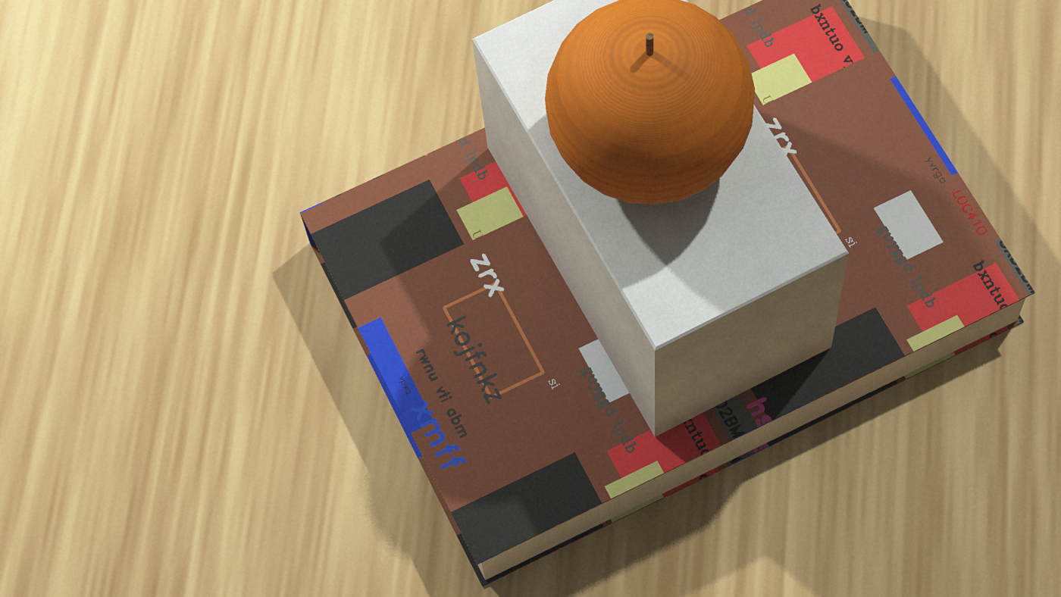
Operator: Please identify which of the box at (668,267) and the spot at (790,26) is nearest the camera.
Robot: In the comparison between the box at (668,267) and the spot at (790,26), the closer to the camera is the box at (668,267).
Operator: What's the depth of the spot at (260,135) in this frame?
Robot: The camera's distance to the spot at (260,135) comes out to 0.922m.
Operator: Estimate the true distance between the box at (668,267) and the spot at (66,422).
Robot: The Euclidean distance from the box at (668,267) to the spot at (66,422) measures 0.256m.
Operator: From the spot at (260,135), how far is the spot at (209,34)?
Robot: The actual distance between the spot at (260,135) and the spot at (209,34) is close to 0.052m.
Operator: How far apart, point to point, are the spot at (369,372) and the spot at (23,43)?
Robot: Measured in 3D, the distance from the spot at (369,372) to the spot at (23,43) is 0.209m.
Operator: From the camera, how far is the spot at (23,43)?
Robot: Measured from the camera, the spot at (23,43) is 0.945m away.
Operator: In three-dimensional space, how far apart are the spot at (937,372) and the spot at (790,26)?
Robot: The real-world distance between the spot at (937,372) and the spot at (790,26) is approximately 0.147m.
